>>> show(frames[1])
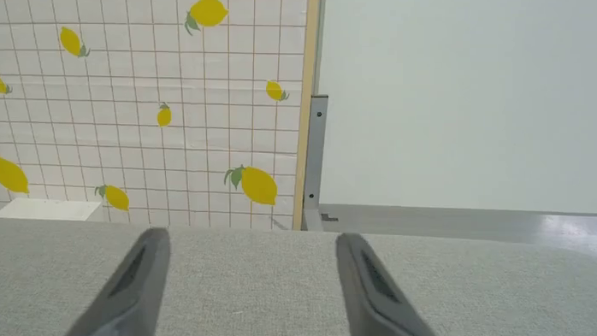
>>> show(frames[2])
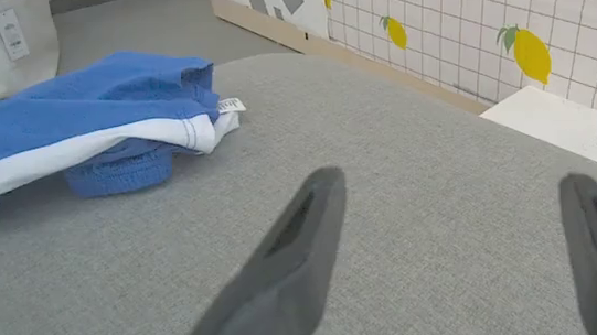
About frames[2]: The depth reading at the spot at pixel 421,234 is 13 inches.
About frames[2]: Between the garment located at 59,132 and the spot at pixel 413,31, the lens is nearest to the garment located at 59,132.
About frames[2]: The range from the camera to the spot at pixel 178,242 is 14 inches.
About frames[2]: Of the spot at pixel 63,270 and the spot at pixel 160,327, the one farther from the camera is the spot at pixel 63,270.
